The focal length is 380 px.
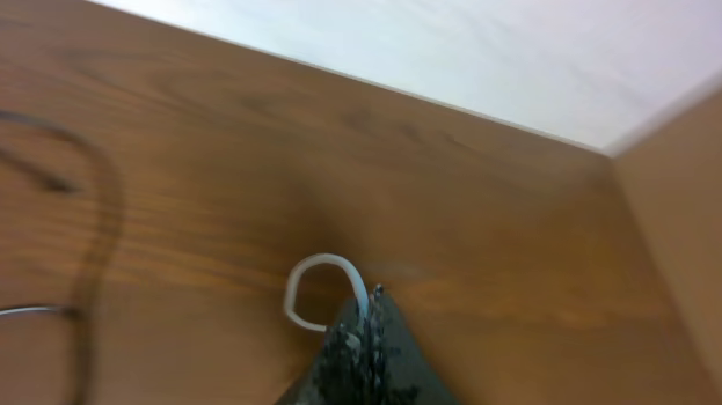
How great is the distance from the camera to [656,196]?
65.4 cm

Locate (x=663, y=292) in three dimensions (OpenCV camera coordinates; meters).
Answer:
(0.481, 0.143, 0.596)

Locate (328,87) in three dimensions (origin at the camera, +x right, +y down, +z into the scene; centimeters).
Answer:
(-4.8, -16.9, 55.0)

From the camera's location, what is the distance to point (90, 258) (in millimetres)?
324

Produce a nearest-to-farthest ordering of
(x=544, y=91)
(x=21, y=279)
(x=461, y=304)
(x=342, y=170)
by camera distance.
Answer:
(x=21, y=279), (x=461, y=304), (x=342, y=170), (x=544, y=91)

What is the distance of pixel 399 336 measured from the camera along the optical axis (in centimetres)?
7.5

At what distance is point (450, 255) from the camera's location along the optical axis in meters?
0.475

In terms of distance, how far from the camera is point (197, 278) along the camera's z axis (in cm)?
34.9

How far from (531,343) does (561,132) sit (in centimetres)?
42.6

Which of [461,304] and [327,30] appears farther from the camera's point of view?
[327,30]

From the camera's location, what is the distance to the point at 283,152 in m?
0.461

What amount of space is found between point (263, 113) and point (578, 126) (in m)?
0.568

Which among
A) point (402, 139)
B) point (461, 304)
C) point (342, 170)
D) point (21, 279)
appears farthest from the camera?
point (402, 139)

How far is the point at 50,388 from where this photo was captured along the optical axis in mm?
272

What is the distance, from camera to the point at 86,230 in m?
0.334

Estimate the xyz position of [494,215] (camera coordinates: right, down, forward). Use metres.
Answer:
(0.191, 0.019, 0.541)

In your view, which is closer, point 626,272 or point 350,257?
point 350,257

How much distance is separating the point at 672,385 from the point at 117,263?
2.235 ft

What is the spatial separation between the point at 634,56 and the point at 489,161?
0.857ft

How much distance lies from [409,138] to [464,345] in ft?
0.965

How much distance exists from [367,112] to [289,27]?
0.158 metres

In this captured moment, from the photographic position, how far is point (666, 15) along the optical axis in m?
0.508

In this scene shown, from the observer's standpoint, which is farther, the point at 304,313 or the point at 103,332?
the point at 304,313
